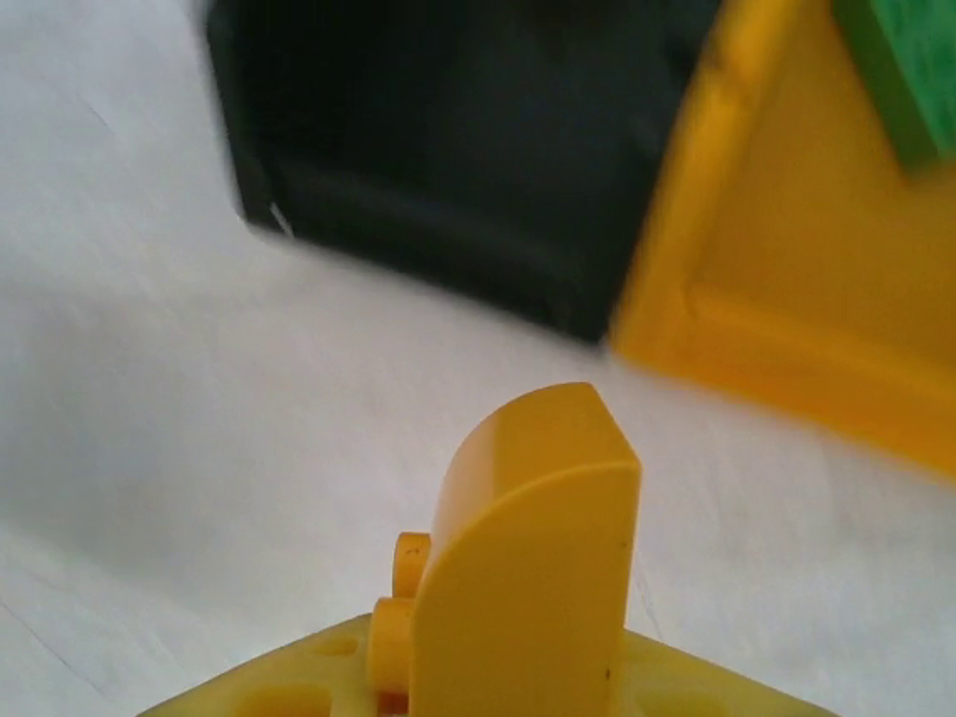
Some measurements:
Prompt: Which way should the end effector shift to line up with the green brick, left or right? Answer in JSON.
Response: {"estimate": "right"}

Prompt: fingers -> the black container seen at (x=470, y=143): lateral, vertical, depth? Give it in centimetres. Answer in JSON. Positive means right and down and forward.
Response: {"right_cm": -0.3, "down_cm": -5.4, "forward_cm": 17.0}

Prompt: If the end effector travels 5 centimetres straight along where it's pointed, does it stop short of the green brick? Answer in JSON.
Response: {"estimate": true}

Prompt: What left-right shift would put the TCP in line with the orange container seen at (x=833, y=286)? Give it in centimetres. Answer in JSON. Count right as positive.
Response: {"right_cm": 10.6}

